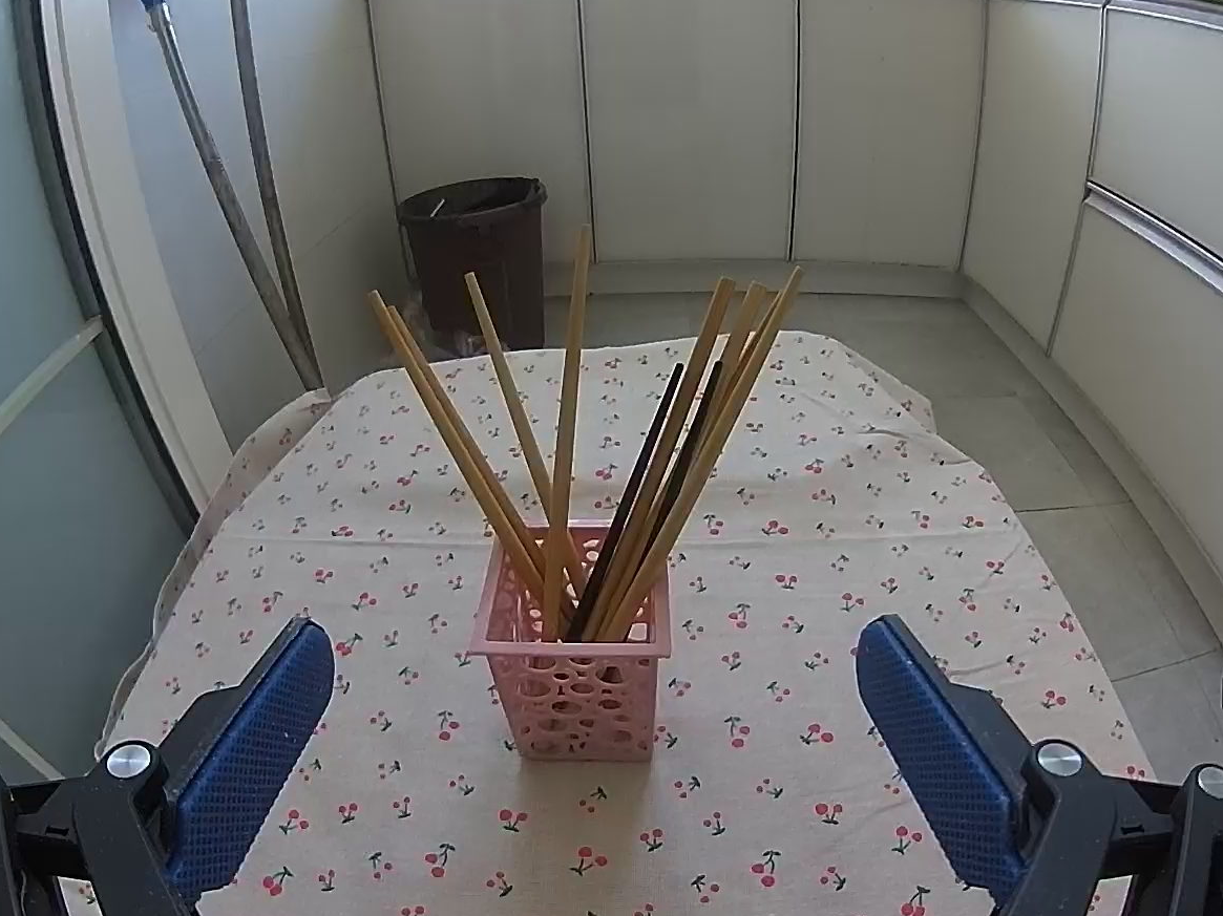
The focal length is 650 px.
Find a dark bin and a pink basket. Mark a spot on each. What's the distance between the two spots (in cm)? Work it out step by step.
Dark bin: at (479, 227), depth ≈ 95.4 cm
Pink basket: at (589, 705), depth ≈ 26.1 cm
Offset in the image plane ≈ 48.5 cm
Depth offset = 95.4 − 26.1 = 69.3 cm
Total distance = √(offset in the image plane² + depth offset²) = √(48.5² + 69.3²) = 84.6 cm
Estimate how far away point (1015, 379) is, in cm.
102.9
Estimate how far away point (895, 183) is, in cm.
113.1
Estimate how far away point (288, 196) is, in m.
0.795
